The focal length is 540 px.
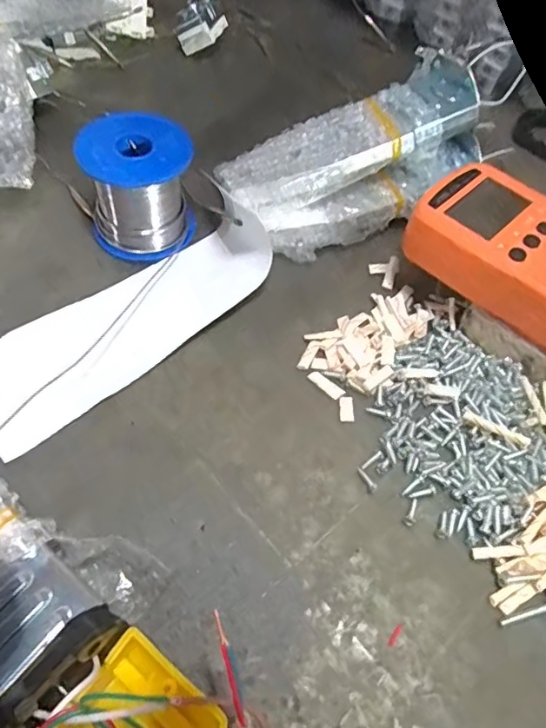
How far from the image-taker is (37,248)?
0.327 m

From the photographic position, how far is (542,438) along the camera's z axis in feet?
0.902

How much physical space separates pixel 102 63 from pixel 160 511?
0.379m

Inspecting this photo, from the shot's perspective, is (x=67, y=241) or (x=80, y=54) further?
(x=80, y=54)

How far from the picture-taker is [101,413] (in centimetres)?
27.9

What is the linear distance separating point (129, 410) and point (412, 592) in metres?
0.163

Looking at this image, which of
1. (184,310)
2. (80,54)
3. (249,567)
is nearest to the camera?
(249,567)

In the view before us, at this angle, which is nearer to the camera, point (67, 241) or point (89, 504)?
point (89, 504)

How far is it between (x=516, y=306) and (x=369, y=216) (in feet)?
0.381

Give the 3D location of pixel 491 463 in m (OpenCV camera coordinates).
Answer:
(0.111, 0.050, 0.273)

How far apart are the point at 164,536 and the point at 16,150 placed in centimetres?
24.4

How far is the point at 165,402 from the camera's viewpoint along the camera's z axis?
0.283m

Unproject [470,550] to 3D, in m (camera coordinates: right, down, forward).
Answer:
(0.093, 0.088, 0.254)

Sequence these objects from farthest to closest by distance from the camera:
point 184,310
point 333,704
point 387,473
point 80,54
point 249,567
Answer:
point 80,54, point 184,310, point 387,473, point 249,567, point 333,704

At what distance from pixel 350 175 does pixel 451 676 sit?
272 millimetres

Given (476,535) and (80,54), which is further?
(80,54)

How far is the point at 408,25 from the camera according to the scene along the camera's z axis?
1.693ft

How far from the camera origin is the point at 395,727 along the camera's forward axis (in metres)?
0.217

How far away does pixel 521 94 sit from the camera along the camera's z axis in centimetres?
45.0

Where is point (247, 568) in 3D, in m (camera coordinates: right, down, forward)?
(-0.012, 0.093, 0.246)

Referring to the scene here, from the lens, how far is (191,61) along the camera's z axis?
0.459 meters

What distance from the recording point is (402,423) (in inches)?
11.23

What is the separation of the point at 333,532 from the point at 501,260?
6.15 inches
